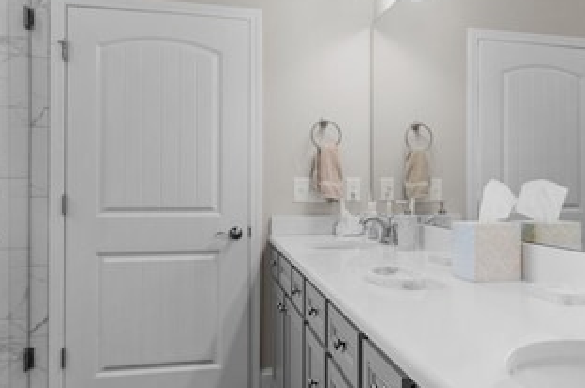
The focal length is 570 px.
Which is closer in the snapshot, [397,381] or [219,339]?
[397,381]

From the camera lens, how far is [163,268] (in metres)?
2.85

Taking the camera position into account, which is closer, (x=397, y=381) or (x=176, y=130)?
(x=397, y=381)

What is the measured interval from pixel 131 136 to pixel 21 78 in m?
0.51

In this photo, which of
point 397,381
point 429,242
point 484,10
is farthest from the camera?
point 429,242

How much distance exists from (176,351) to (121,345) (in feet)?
0.80

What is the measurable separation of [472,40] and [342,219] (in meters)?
1.22

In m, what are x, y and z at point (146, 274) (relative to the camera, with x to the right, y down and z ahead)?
(-0.67, 0.38, 2.84)

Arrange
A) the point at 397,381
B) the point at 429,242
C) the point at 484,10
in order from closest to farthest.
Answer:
the point at 397,381
the point at 484,10
the point at 429,242

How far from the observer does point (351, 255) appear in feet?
7.22

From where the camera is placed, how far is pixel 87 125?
9.23 feet

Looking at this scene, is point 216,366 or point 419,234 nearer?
point 419,234

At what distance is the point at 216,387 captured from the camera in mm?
2851

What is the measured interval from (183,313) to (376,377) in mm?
1930

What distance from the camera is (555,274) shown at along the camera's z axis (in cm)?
141

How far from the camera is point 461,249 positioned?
1.60 meters

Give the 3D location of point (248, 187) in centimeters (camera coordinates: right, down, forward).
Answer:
(-20, -3, 288)

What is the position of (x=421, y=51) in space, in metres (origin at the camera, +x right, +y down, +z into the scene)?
(0.55, -0.60, 2.35)

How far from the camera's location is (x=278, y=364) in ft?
8.21

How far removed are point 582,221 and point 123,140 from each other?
212 cm

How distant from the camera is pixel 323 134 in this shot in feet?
9.63

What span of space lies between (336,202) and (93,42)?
137 cm

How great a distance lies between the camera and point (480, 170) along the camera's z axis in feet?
5.99
